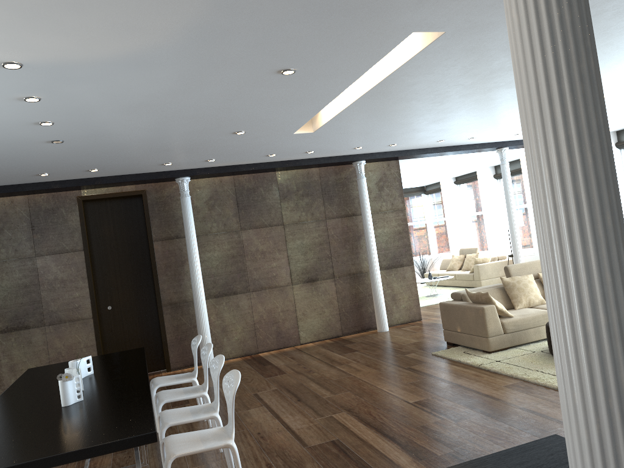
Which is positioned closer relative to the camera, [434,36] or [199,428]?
[434,36]

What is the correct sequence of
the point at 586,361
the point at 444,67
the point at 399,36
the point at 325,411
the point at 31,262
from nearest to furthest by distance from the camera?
the point at 586,361
the point at 399,36
the point at 444,67
the point at 325,411
the point at 31,262

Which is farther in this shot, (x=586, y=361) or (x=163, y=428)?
(x=163, y=428)

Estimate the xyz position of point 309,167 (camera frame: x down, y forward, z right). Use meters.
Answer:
(-1.11, 8.98, -0.04)

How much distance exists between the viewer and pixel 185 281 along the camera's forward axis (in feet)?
27.5

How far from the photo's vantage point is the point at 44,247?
25.6 ft

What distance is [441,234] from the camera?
17.4m

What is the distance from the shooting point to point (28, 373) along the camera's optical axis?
549 centimetres

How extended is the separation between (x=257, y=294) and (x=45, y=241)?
323cm

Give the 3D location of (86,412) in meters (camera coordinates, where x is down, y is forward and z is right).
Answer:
(1.18, 3.57, -1.49)

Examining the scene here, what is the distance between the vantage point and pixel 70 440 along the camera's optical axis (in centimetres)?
300

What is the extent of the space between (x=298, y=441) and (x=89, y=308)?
4.68 meters

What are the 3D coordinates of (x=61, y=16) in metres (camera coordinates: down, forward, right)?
(-1.14, 2.85, -1.32)

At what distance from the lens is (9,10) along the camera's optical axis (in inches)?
106

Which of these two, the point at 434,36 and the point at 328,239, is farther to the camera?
the point at 328,239

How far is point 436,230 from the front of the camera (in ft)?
57.9

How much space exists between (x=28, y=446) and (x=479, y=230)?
14.0m

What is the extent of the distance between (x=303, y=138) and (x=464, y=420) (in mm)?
4006

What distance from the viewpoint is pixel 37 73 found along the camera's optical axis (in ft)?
11.7

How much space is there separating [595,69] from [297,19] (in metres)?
2.51

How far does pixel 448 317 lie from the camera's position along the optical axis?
7.23 m

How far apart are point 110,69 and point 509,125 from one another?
6398 mm

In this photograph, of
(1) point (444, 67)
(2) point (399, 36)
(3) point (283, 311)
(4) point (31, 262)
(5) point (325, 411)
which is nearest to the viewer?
(2) point (399, 36)
